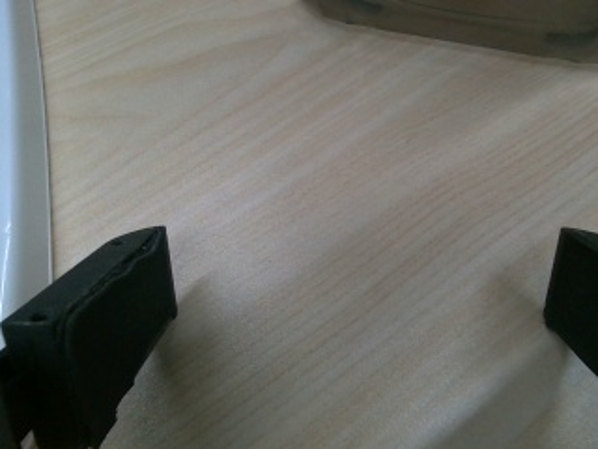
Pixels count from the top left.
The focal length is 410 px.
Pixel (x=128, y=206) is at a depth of 115 mm.
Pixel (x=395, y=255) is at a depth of 104 mm.
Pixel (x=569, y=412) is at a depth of 85 mm.
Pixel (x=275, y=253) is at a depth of 106 mm.
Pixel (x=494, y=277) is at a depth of 99 mm.
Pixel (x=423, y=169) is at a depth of 115 mm.
